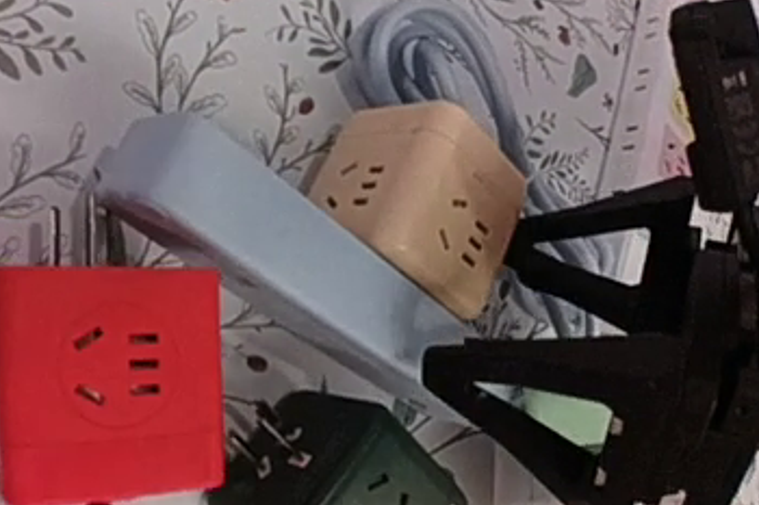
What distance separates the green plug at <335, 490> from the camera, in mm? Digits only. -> 202
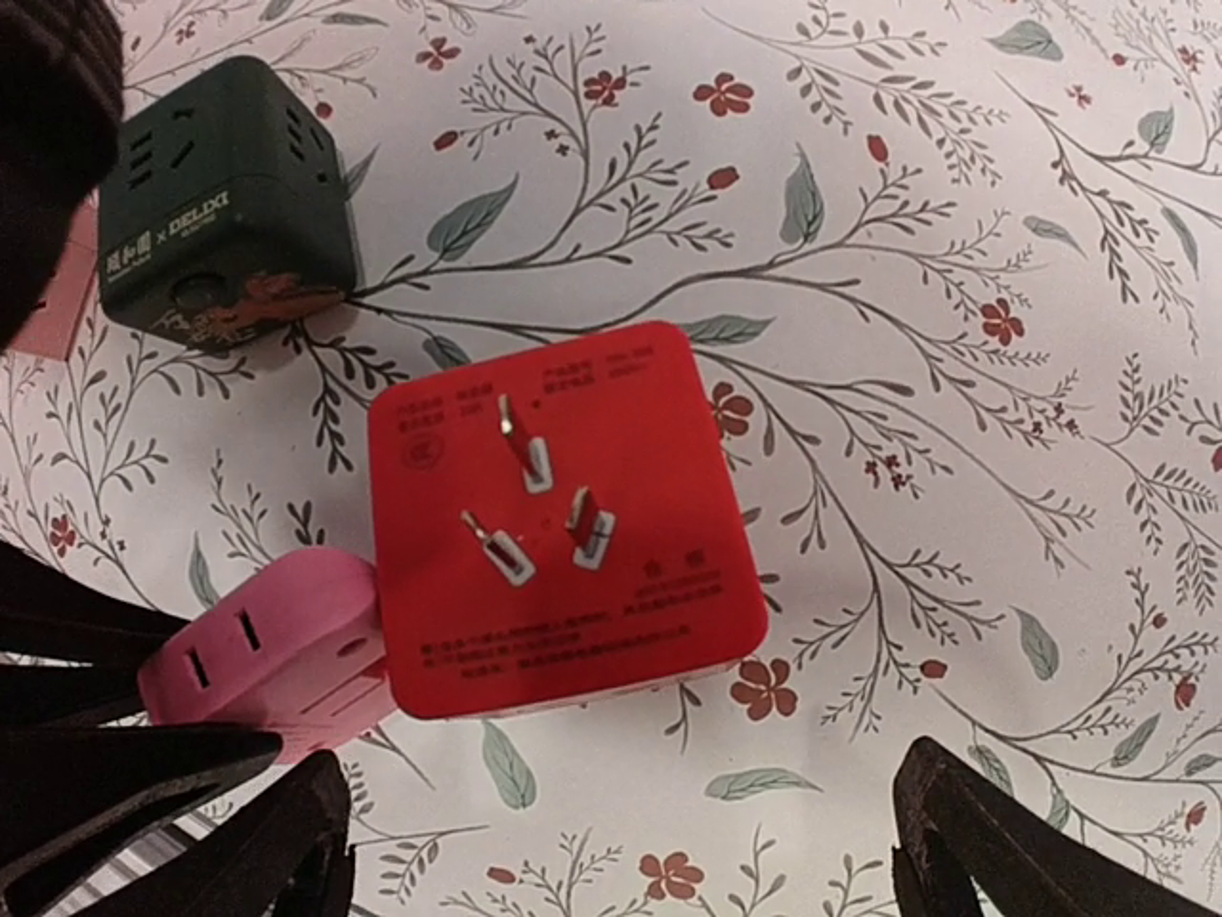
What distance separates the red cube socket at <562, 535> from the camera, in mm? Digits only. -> 100
